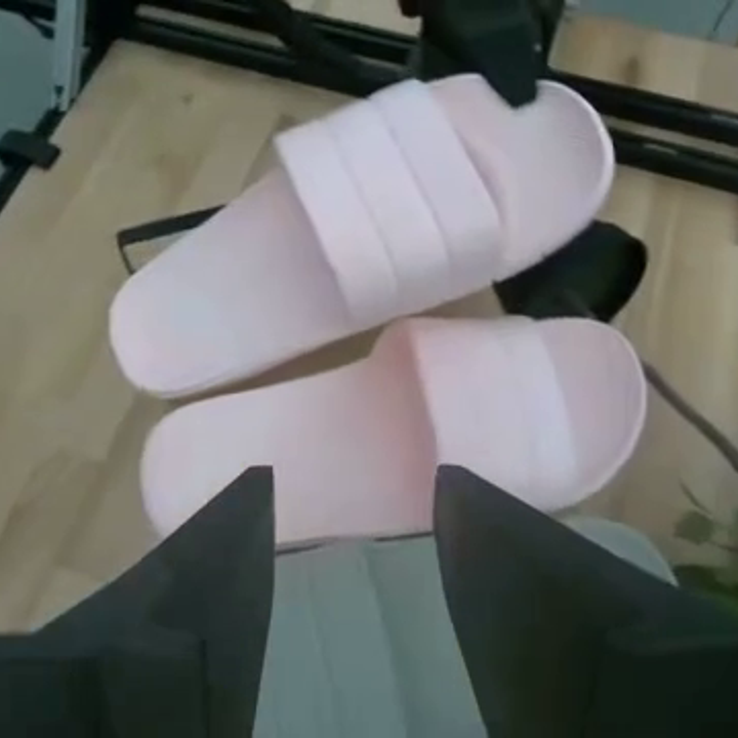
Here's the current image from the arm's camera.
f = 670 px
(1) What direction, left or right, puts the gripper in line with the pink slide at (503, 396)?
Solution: Right
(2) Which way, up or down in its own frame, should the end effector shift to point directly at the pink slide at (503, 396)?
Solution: Down
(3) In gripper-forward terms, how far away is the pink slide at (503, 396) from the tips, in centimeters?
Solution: About 17.7 centimeters
